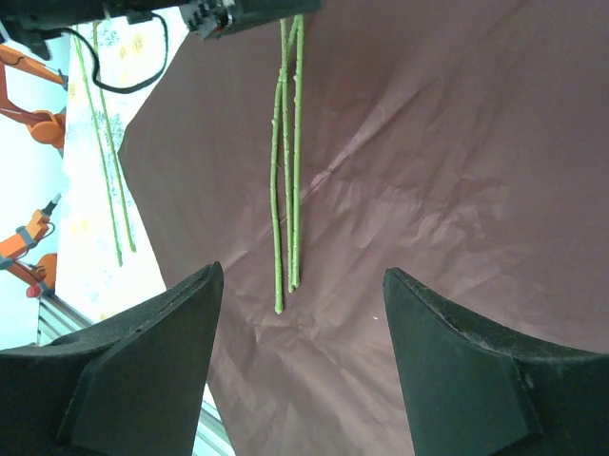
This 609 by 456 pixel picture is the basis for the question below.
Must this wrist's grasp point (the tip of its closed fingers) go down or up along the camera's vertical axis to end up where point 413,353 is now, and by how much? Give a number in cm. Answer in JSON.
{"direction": "down", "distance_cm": 1.8}

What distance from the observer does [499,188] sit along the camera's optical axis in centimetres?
25.0

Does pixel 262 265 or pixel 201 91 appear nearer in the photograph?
pixel 262 265

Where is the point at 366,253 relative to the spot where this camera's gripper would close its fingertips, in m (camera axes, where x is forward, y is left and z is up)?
(0.160, -0.052, -0.003)

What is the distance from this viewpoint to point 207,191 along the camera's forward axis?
42.9 centimetres

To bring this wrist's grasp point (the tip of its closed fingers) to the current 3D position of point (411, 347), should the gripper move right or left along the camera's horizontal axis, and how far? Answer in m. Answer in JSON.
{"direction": "right", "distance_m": 0.033}

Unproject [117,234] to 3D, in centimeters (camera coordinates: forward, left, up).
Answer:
(55.3, 28.1, -1.1)

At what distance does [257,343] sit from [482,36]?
0.331 metres

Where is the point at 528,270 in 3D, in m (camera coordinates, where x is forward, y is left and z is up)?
(0.240, -0.144, -0.028)

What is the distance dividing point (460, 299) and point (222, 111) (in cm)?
30.9

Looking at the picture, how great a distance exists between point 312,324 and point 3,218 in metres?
0.654

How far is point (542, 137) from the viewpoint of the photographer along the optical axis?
235 mm

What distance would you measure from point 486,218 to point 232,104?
0.923 feet

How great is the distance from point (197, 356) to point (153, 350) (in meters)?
0.034

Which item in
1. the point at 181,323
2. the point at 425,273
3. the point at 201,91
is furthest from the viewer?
the point at 201,91

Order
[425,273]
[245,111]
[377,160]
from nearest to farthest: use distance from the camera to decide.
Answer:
[425,273] → [377,160] → [245,111]

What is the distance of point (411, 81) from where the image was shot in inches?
11.23

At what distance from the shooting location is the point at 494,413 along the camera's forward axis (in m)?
0.063

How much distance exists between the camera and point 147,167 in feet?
1.653

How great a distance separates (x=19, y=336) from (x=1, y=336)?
0.029m

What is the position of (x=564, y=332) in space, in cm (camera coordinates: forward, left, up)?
(22.8, -15.9, -6.6)

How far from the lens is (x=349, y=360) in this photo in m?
0.319

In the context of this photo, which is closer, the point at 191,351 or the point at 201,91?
the point at 191,351

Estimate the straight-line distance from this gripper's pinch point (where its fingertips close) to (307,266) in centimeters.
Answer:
19.6

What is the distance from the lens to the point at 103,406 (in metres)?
0.064

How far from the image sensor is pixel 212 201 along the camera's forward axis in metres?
0.423
